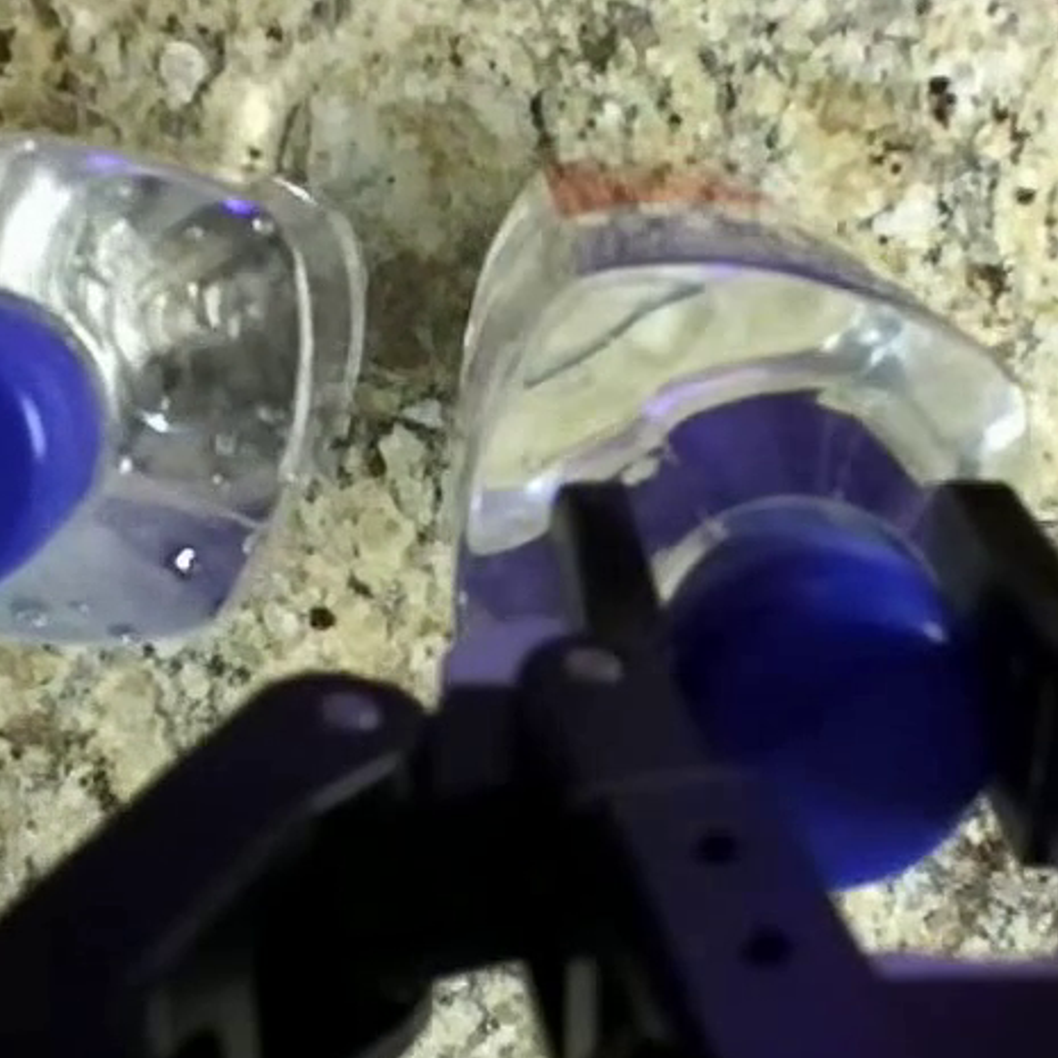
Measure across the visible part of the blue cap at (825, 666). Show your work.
True span: about 3.4 cm
Edge pixels: (715, 539), (958, 819)
Apparent span = sqrt((958 - 715)^2 + (819 - 539)^2) = 371 px
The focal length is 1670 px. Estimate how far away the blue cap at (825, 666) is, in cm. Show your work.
Depth = focal length * true span / apparent span = 1670 * 3.4 / 371 = 15.3 cm
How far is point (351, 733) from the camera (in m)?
0.116
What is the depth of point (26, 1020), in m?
0.089
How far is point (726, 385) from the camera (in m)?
0.196
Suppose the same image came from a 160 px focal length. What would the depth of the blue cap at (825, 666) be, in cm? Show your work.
Depth = focal length * true span / apparent span = 160 * 3.4 / 371 = 1.5 cm
